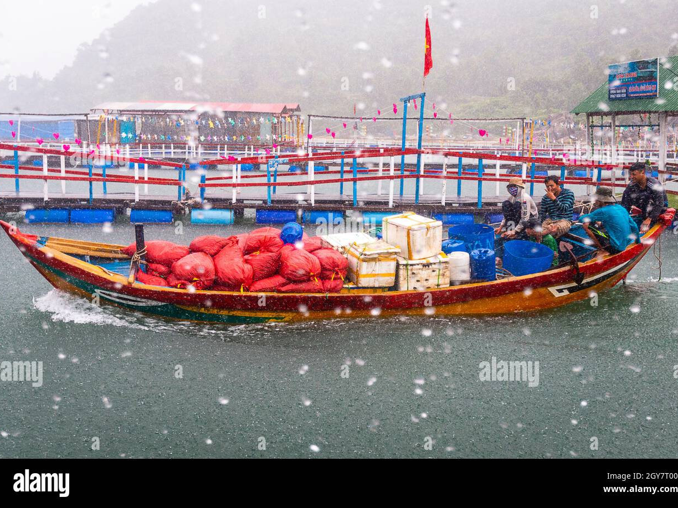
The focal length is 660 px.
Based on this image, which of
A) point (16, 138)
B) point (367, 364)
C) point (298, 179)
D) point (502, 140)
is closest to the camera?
point (367, 364)

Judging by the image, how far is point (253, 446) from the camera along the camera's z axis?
6.84 m

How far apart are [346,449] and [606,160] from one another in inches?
1456

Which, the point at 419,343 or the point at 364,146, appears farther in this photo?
the point at 364,146

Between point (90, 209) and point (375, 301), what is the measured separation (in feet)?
41.5

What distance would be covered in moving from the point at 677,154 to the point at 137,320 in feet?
128

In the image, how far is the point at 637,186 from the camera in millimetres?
12079

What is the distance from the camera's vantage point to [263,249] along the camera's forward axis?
9.94m

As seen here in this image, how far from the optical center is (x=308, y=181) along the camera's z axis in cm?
1823

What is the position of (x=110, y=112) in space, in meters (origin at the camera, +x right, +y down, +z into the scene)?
(-17.67, -10.99, 51.56)

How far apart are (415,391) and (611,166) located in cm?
1427

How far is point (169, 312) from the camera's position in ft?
32.6

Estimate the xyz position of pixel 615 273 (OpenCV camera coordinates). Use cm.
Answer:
(482, 34, 1154)

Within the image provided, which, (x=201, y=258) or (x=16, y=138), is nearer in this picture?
(x=201, y=258)

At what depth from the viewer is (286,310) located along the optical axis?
32.3ft

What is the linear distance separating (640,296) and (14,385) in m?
10.3

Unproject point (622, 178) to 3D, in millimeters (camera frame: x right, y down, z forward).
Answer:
(12022, -3202, 28005)

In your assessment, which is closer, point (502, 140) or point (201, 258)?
point (201, 258)

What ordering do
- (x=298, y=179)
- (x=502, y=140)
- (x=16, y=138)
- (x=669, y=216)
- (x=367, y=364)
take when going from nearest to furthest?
1. (x=367, y=364)
2. (x=669, y=216)
3. (x=298, y=179)
4. (x=16, y=138)
5. (x=502, y=140)

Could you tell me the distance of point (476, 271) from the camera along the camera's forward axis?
1049 centimetres

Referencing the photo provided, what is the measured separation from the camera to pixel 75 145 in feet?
167

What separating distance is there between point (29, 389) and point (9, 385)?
306 millimetres

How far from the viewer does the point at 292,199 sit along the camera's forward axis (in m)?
21.6
